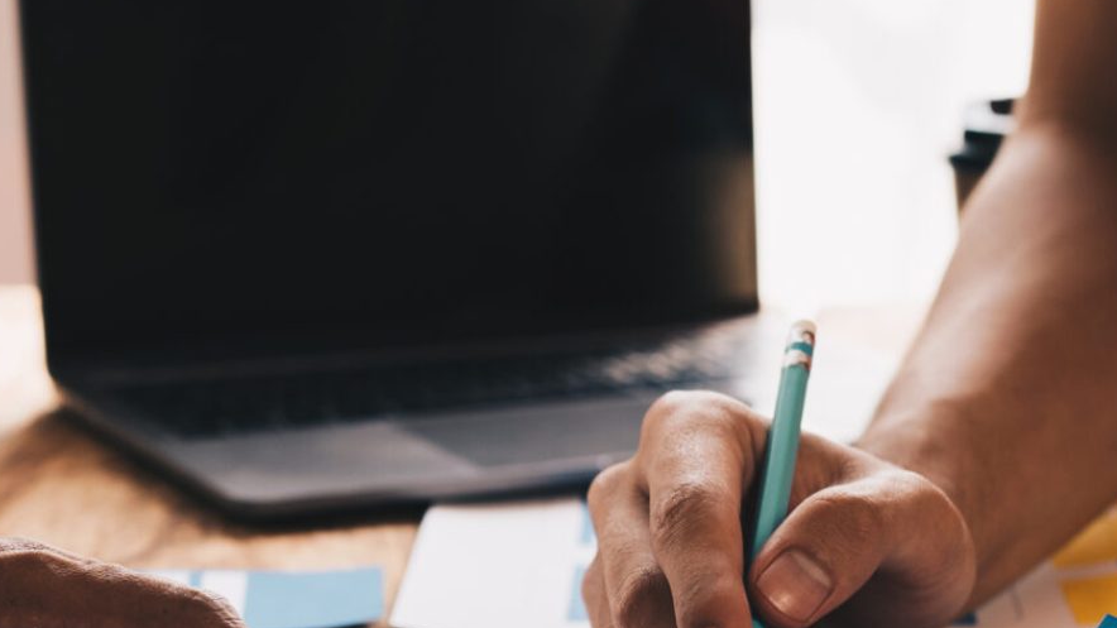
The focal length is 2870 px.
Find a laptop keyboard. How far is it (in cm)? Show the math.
Location: (425, 384)
Edge pixels: (106, 397), (748, 356)
Span in pixels = √((748 - 106)² + (397 - 356)²) = 643 px
True span ≈ 23.1 cm
Distance from the camera = focal length · true span / span in pixels = 2870 · 23.1 / 643 = 103.1 cm
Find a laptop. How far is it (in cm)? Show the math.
Location: (387, 138)
Edge pixels: (24, 90), (748, 186)
Span in pixels = √((748 - 24)² + (186 - 90)²) = 730 px
True span ≈ 26.6 cm
Distance from the camera = focal length · true span / span in pixels = 2870 · 26.6 / 730 = 104.6 cm
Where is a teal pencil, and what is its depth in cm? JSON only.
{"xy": [763, 530], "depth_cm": 74.7}
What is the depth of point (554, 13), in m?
1.063
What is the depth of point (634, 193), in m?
1.086
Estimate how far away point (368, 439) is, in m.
0.983
